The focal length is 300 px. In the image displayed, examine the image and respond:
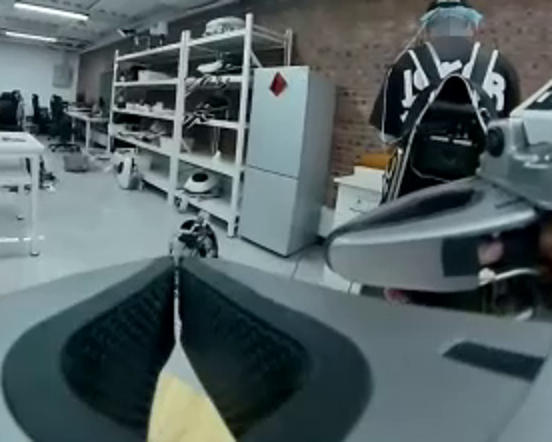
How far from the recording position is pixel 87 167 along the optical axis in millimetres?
3997

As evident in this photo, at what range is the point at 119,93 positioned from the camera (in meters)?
4.099

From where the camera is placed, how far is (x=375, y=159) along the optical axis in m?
2.448

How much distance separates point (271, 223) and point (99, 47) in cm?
470.8

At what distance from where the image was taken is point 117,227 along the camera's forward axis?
8.312ft

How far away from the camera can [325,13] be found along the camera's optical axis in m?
2.415

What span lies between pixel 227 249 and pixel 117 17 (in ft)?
15.021

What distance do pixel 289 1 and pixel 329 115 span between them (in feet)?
4.319

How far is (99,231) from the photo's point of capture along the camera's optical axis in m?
2.373

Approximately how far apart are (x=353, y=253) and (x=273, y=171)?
2325mm

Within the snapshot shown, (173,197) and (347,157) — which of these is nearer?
(347,157)

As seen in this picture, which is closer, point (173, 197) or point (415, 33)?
point (415, 33)

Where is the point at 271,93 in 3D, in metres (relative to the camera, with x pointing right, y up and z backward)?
(-0.003, 0.994, -2.284)

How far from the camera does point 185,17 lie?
11.272ft

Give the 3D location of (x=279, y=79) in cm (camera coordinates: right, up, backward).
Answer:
(6.8, 107.8, -220.9)

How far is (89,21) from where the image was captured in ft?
11.968

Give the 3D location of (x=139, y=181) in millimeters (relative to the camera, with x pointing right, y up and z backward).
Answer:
(-1744, 446, -3650)

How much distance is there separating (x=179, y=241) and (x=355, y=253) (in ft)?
5.953

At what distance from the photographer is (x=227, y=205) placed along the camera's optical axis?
10.126 ft

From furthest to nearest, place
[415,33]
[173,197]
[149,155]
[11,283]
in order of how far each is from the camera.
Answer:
1. [149,155]
2. [173,197]
3. [415,33]
4. [11,283]

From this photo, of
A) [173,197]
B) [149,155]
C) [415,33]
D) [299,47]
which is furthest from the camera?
[149,155]

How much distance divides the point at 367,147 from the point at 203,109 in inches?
61.40

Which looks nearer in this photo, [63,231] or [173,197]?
[63,231]
